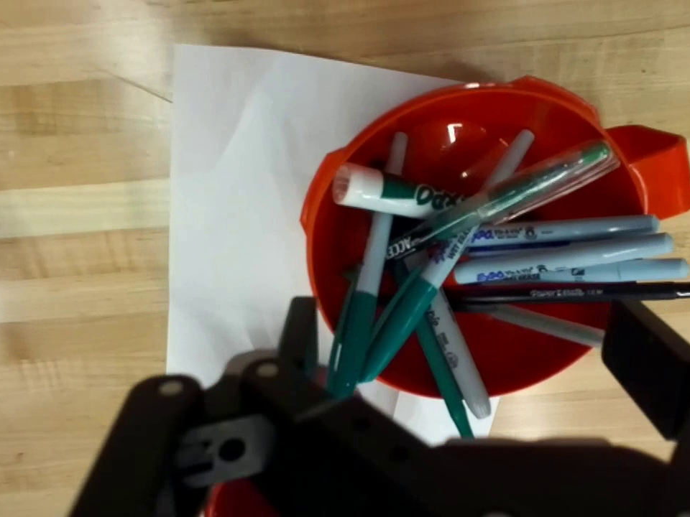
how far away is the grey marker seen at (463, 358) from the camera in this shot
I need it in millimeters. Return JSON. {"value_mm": 230}
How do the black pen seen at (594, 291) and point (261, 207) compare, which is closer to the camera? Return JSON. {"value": "black pen seen at (594, 291)"}
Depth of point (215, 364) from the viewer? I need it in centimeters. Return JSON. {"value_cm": 33.1}
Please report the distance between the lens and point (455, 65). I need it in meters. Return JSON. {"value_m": 0.260}
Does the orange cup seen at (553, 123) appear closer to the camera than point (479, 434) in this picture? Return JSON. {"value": true}
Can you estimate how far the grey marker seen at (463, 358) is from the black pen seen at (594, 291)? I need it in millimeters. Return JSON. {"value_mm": 62}
